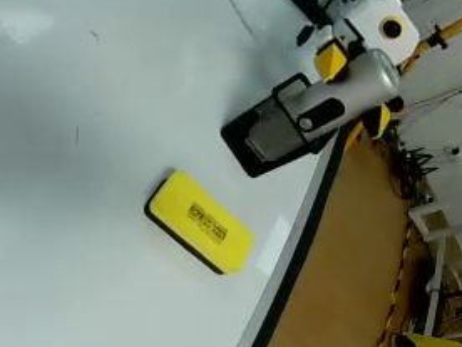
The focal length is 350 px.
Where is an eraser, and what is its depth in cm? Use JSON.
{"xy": [200, 220], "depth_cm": 33.5}
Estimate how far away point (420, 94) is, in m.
2.160
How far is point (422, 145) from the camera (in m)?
2.425
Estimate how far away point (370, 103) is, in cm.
28.5
